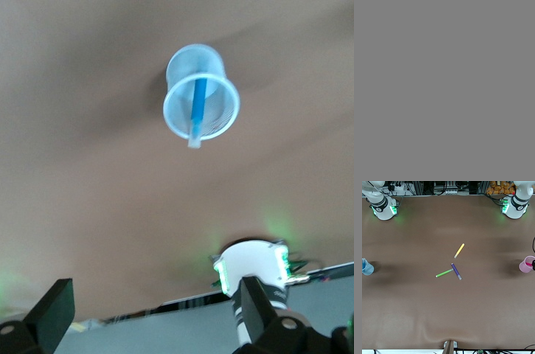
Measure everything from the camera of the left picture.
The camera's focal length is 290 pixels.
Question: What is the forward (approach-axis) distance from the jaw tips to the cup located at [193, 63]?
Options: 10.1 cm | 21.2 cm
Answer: 21.2 cm

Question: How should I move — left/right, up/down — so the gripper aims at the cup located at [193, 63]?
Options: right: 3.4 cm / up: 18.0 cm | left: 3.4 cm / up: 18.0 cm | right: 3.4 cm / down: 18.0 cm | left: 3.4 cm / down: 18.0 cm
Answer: right: 3.4 cm / up: 18.0 cm

